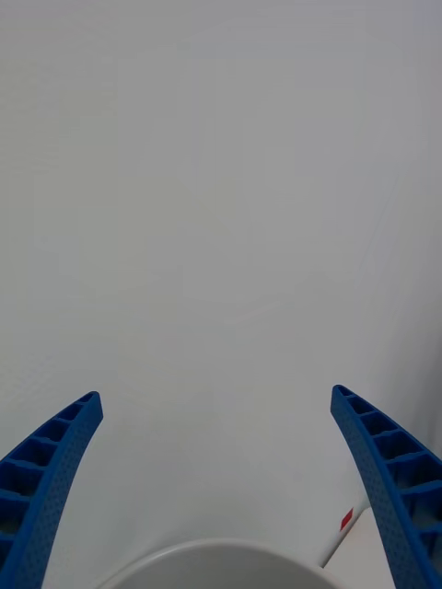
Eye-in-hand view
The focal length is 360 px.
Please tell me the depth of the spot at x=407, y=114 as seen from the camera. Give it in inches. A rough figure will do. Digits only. 18
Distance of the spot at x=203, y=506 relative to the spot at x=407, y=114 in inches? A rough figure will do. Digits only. 20
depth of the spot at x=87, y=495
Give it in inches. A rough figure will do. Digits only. 9
